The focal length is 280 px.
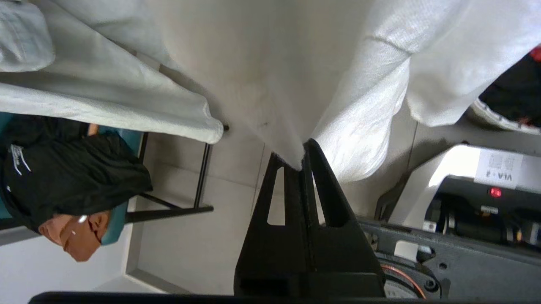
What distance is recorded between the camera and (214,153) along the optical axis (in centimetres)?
125.7

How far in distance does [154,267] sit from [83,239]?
80.8cm

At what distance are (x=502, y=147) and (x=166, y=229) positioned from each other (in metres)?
1.410

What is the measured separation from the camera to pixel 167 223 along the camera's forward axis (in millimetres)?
1347

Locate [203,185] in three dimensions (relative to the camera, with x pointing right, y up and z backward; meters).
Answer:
(-0.292, -0.137, -1.252)

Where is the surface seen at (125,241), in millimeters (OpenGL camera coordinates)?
(-685, -416, -1320)

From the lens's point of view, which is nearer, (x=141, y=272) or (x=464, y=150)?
(x=464, y=150)

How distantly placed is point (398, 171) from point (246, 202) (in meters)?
0.630

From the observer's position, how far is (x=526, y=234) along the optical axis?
794 mm

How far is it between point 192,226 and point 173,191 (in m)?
0.193

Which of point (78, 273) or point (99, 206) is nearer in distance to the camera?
point (99, 206)

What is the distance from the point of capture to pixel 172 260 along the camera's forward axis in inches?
53.67

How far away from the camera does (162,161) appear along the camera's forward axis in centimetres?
130.8

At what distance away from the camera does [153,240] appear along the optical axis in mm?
1388

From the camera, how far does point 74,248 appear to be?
696mm

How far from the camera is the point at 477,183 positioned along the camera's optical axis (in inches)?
31.13

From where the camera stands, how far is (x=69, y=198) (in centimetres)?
67.6

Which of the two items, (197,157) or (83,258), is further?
(197,157)

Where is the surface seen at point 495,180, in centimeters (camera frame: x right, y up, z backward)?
(65.4, -7.2, -78.2)

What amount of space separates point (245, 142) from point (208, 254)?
55.7cm

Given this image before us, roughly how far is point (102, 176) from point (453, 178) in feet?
3.167
